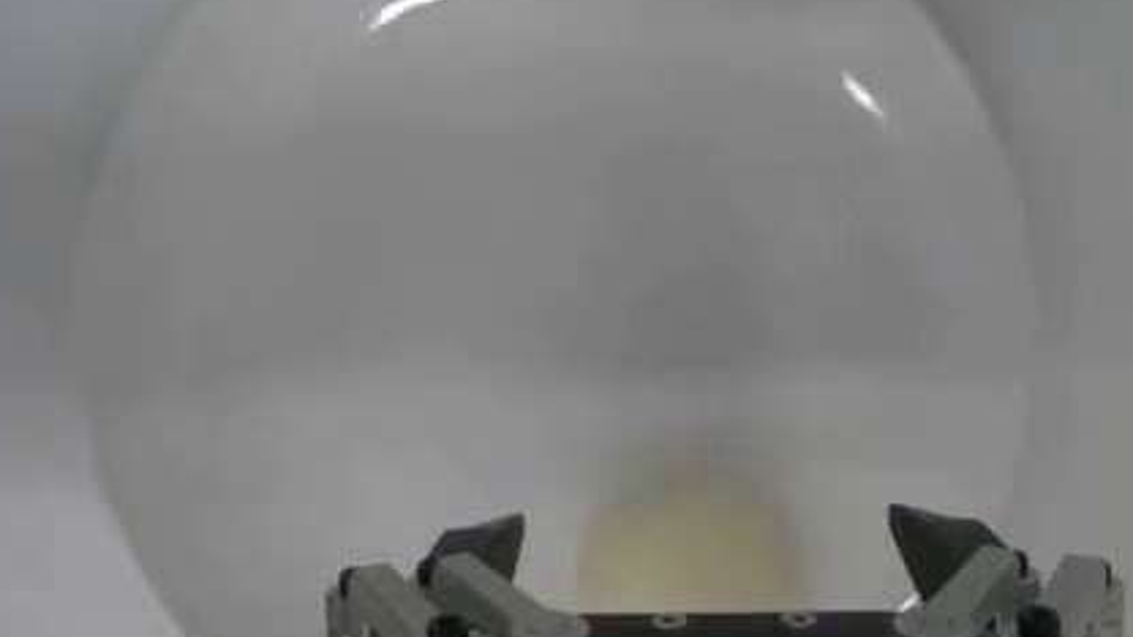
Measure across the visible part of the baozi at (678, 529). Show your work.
Real span ≈ 7.6 cm
Edges: (584, 529), (793, 529)
Span in the image = 793 − 584 = 209 px
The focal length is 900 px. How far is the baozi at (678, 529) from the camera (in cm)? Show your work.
Depth = focal length × real span / span in the image = 900 × 7.6 / 209 = 32.7 cm
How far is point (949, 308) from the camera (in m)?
0.330
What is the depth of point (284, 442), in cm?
29.5
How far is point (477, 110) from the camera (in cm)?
30.1
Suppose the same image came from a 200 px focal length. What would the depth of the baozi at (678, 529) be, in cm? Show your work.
Depth = focal length × real span / span in the image = 200 × 7.6 / 209 = 7.3 cm
